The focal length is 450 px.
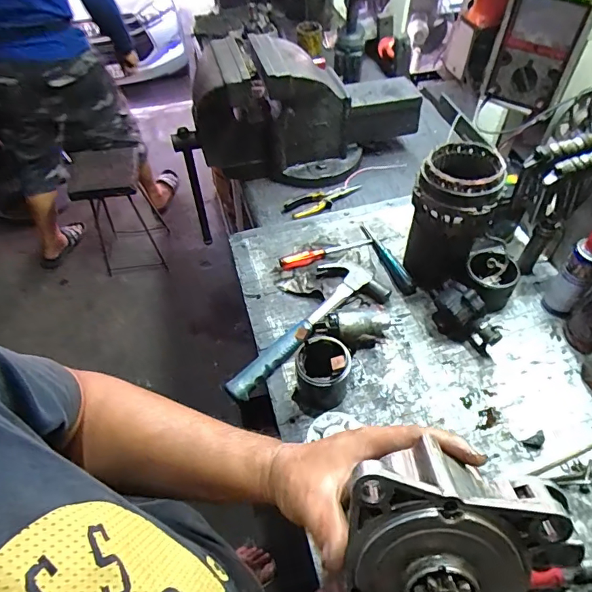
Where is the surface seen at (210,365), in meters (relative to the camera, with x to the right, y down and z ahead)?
(-0.339, 0.274, 1.781)

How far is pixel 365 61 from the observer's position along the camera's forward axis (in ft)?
4.780

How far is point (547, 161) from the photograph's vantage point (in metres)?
0.667

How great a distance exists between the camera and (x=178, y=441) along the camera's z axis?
39.9 centimetres

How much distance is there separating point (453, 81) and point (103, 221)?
1.539 meters

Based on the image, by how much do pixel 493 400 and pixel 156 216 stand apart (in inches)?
67.55

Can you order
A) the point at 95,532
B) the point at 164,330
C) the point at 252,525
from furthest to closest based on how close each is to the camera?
the point at 164,330 → the point at 252,525 → the point at 95,532

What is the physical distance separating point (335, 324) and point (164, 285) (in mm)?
1356

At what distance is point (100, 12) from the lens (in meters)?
1.692

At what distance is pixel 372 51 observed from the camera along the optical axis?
4.691 feet

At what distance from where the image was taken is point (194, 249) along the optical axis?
1.957 m

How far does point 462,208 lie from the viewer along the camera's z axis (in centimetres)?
66.9

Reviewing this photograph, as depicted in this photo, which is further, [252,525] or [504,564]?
[252,525]

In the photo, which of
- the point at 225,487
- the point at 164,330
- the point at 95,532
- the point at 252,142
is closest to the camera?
the point at 95,532

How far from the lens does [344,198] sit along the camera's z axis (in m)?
1.043

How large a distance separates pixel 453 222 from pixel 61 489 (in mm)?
623

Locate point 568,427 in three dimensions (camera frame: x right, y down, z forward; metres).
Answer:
(0.397, 0.192, 0.656)

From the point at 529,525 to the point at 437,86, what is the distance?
1777mm

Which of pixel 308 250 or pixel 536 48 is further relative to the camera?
pixel 308 250

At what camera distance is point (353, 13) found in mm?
1131

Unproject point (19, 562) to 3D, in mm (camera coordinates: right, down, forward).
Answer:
(-129, 125, 210)

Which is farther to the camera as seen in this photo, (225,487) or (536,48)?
(536,48)

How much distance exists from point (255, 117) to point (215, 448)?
2.458 ft
